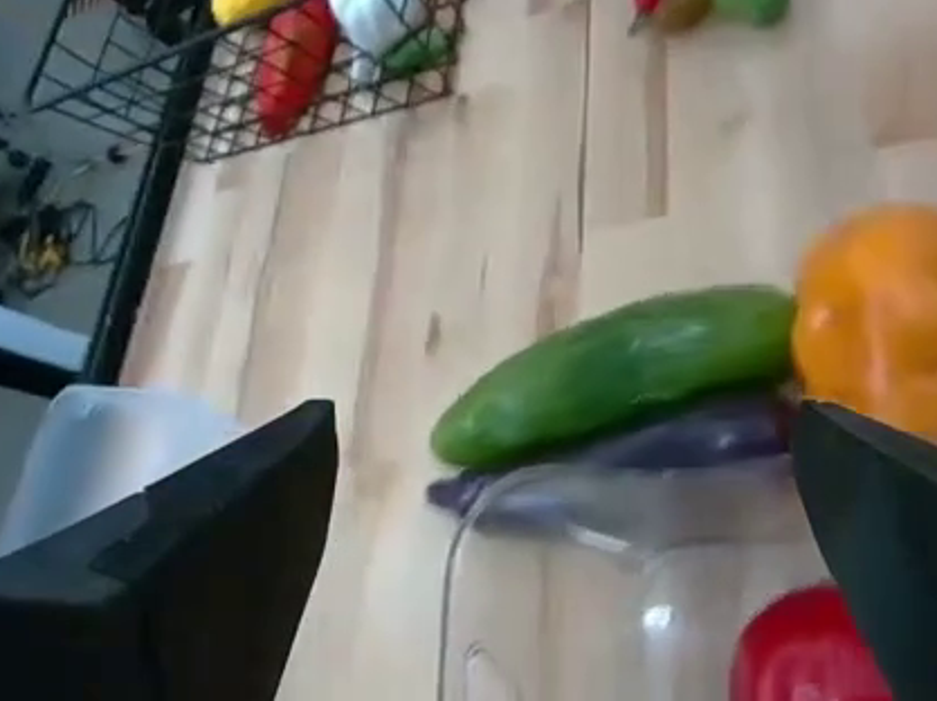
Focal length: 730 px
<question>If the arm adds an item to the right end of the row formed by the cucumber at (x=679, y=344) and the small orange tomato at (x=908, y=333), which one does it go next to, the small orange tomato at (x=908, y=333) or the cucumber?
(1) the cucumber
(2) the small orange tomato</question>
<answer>2</answer>
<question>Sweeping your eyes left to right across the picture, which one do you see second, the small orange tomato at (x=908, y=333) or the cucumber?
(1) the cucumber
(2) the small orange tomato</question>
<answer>2</answer>
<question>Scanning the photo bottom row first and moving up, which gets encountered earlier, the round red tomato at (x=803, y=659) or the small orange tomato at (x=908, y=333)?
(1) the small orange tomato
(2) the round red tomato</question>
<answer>2</answer>
